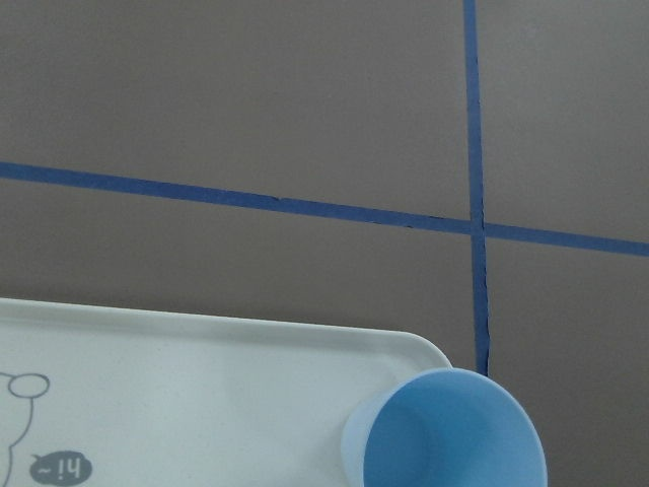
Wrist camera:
The depth of the spot at 460,71 is 34.8cm.
The estimated distance from the spot at 154,31 to the spot at 446,229 is 23.4cm.
From the lens, the spot at 500,407 is about 19.9cm away.
The range from the camera to the spot at 154,31 is 31.4cm.
